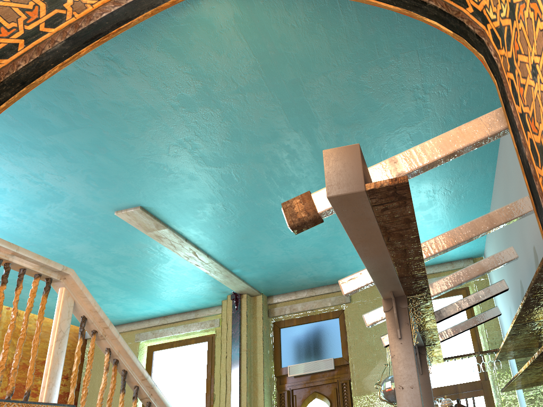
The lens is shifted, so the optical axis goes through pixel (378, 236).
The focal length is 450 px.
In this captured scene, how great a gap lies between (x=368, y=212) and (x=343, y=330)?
280 inches

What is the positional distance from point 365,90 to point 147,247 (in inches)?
169

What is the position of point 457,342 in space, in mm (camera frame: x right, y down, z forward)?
(1489, 2008, 8532)

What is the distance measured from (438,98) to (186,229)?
3.94 m

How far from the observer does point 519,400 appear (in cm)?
774

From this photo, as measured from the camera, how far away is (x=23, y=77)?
299 centimetres

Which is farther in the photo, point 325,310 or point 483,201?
point 325,310

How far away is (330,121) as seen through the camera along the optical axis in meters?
4.71

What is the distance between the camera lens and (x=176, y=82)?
3.96 m

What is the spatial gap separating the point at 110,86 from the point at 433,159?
3141 millimetres

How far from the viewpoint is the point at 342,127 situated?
483cm

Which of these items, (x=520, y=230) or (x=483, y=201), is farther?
(x=483, y=201)

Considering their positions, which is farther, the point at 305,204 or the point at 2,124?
the point at 2,124

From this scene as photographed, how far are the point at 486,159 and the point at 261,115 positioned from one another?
287cm

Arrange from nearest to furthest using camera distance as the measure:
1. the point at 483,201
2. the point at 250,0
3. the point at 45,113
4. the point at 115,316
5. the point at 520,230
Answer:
the point at 250,0
the point at 45,113
the point at 520,230
the point at 483,201
the point at 115,316

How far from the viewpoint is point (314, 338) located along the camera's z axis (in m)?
9.06

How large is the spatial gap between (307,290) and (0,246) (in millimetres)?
6149

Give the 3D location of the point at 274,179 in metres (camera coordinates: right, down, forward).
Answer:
(-1.30, -0.69, 5.54)

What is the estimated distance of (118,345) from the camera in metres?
4.41

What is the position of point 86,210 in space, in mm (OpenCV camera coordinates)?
(-3623, -316, 5552)

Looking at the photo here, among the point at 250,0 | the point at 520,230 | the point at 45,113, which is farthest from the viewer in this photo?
the point at 520,230

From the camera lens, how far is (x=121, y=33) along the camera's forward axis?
317cm

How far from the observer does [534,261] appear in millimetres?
4816
